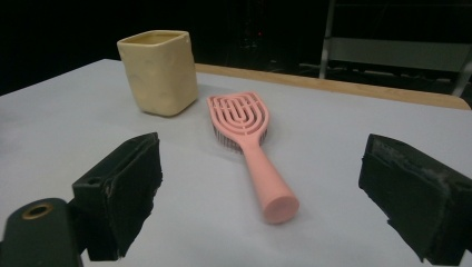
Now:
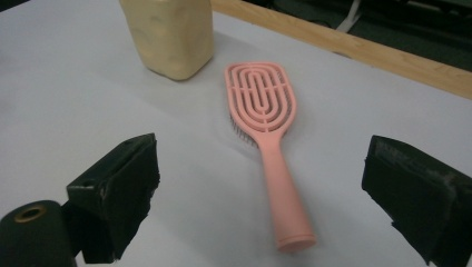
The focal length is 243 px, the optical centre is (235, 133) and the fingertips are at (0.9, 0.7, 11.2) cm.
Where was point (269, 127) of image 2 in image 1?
[248, 131]
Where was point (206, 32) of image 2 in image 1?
[190, 75]
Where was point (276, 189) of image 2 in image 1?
[258, 171]
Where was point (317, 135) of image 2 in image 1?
[293, 139]
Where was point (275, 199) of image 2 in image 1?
[258, 177]
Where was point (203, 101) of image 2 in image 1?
[190, 128]
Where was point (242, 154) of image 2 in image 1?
[227, 159]
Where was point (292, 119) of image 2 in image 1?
[267, 123]
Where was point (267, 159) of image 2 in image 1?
[248, 153]
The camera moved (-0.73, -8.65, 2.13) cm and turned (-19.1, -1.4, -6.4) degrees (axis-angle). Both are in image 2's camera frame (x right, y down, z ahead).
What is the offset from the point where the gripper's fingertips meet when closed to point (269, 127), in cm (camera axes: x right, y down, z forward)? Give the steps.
Same point in image 1: (248, 131)
Lens distortion: small
With the camera's turn undone = (248, 131) rotated by (19.1, 1.4, 6.4) degrees = (260, 49)
Disparity in y = 49 - 127 = -78 px
Pixels from centre = 49 - 133 = -84 px
Depth = (focal length · move down - pixels from centre · move ahead) / disparity = (243 · (-8.65) - (-84) · 2.13) / (-78) = (-2101.95 - (-178.92)) / (-78) = -1923.03 / (-78) = 24.7 cm
Right of the camera = (x - centre x) · depth / focal length = (269 - 235) · 24.7 / 243 = 3.5 cm
Down from the camera = (y - centre y) · depth / focal length = (127 - 133) · 24.7 / 243 = -0.6 cm
Offset = (right, down, depth) - fingertips = (3.5, -0.6, 24.7) - (0.9, 0.7, 11.2) = (2.6, -1.3, 13.5) cm
Between the fingers? no
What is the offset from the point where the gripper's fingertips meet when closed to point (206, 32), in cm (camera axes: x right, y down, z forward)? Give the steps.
Same point in image 1: (190, 75)
Lens distortion: small
With the camera's turn undone = (190, 75) rotated by (19.1, 1.4, 6.4) degrees = (202, -27)
Disparity in y = -27 - 32 = -59 px
Pixels from centre = -27 - 133 = -160 px
Depth = (focal length · move down - pixels from centre · move ahead) / disparity = (243 · (-8.65) - (-160) · 2.13) / (-59) = (-2101.95 - (-340.8)) / (-59) = -1761.15 / (-59) = 29.9 cm
Right of the camera = (x - centre x) · depth / focal length = (206 - 235) · 29.9 / 243 = -3.6 cm
Down from the camera = (y - centre y) · depth / focal length = (32 - 133) · 29.9 / 243 = -12.4 cm
Offset = (right, down, depth) - fingertips = (-3.6, -12.4, 29.9) - (0.9, 0.7, 11.2) = (-4.5, -13.1, 18.7) cm
Between the fingers? no
